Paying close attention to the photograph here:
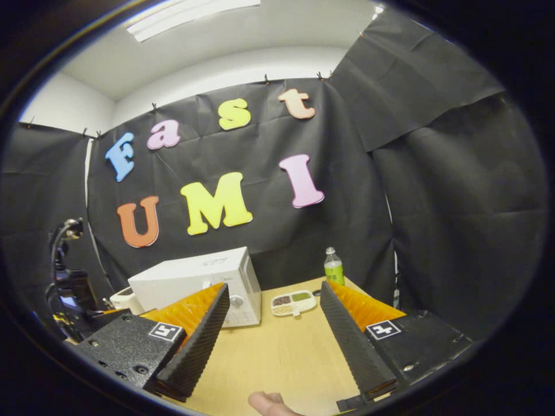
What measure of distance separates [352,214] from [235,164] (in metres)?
0.654

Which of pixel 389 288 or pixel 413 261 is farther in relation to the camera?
pixel 389 288

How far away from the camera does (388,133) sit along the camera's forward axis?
2.225 ft

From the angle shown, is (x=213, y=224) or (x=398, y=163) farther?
(x=213, y=224)

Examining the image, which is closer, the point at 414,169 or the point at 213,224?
the point at 414,169

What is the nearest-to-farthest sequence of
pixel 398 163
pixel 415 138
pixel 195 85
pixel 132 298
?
pixel 132 298, pixel 415 138, pixel 398 163, pixel 195 85

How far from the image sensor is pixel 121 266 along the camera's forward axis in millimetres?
720

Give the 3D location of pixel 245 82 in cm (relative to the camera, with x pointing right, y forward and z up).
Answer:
(-19.8, 95.4, 95.7)

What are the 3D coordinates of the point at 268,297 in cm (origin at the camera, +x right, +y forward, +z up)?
(-3.2, 67.3, -41.4)

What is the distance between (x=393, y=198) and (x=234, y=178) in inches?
31.26

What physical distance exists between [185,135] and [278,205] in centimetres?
68.9

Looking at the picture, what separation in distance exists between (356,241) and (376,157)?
0.493 metres

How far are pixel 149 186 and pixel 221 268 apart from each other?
747mm

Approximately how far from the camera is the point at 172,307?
8.8 centimetres

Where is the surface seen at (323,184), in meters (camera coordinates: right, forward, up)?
(0.228, 0.891, 0.135)

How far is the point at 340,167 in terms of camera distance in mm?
903

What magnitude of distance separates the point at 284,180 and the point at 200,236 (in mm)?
518

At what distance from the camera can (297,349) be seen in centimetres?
32.2

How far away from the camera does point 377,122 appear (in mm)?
715

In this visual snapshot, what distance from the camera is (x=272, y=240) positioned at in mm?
841

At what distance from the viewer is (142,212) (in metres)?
0.810

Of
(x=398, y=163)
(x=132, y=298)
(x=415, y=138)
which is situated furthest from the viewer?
(x=398, y=163)

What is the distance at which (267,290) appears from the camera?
745 millimetres
